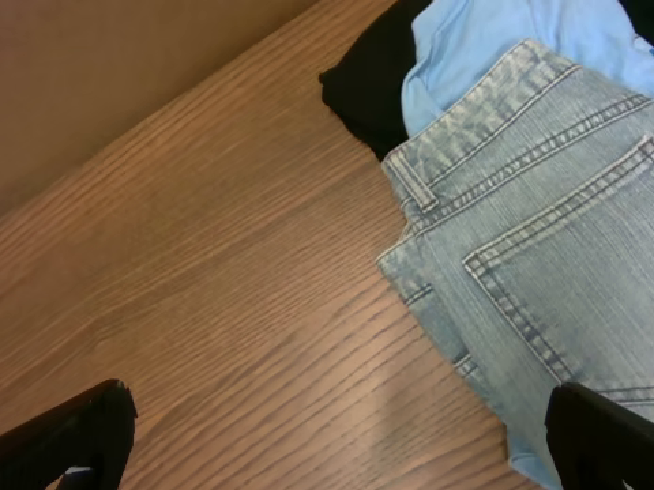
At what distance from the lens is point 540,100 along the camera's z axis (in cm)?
27.0

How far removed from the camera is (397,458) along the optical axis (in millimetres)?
297

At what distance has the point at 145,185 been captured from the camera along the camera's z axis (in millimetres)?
406

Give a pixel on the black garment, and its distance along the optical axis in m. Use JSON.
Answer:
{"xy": [364, 89], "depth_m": 0.339}

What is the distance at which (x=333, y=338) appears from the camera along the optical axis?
12.91 inches

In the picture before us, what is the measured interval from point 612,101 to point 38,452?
312 mm

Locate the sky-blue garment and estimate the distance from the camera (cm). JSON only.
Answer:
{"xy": [480, 40], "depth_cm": 30.6}

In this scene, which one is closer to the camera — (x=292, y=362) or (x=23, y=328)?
(x=292, y=362)

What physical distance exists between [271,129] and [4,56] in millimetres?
200

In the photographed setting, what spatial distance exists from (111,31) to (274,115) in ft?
0.461

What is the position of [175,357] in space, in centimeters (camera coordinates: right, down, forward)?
(-12.1, 9.0, 35.6)

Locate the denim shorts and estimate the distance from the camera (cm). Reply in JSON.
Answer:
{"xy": [589, 272], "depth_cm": 25.0}

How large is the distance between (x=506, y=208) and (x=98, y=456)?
9.80 inches

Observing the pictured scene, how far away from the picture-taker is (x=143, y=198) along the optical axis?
40.3 cm

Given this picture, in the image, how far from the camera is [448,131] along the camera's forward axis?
0.959 feet

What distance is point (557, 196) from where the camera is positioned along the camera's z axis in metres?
0.258

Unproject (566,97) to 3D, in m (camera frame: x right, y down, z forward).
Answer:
(0.147, -0.091, 0.266)

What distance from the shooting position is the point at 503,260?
26.8 centimetres

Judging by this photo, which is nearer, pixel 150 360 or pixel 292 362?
pixel 292 362

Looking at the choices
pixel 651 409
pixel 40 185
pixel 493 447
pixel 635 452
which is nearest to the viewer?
pixel 635 452
